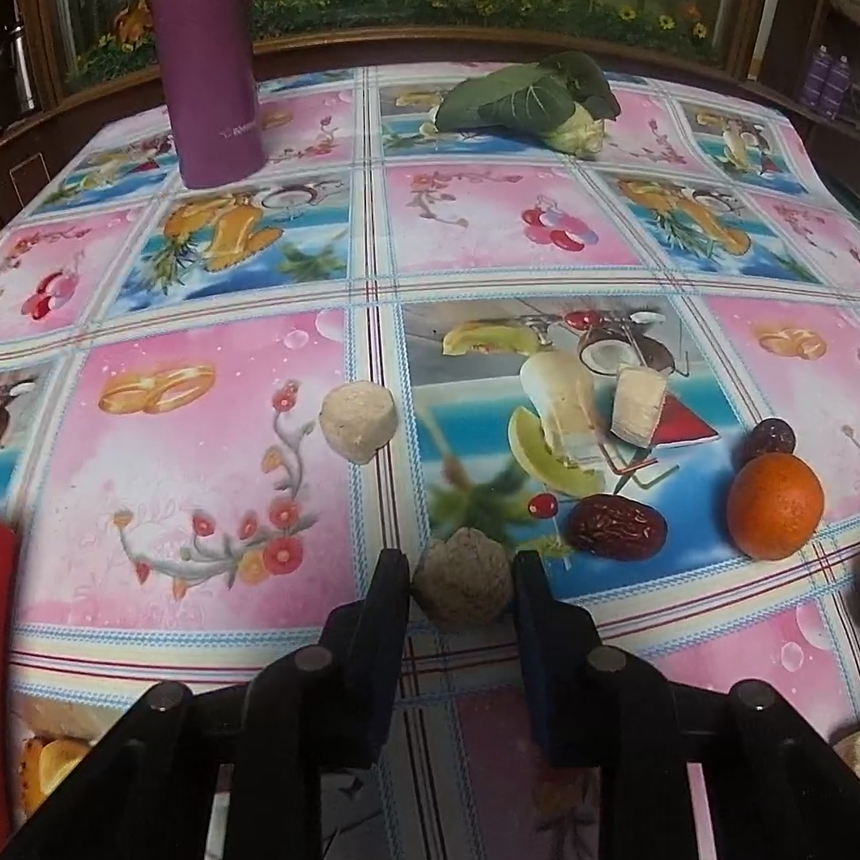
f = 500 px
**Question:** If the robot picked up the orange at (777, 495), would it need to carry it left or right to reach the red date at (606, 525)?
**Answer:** left

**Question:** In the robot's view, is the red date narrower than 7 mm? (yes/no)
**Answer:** No.

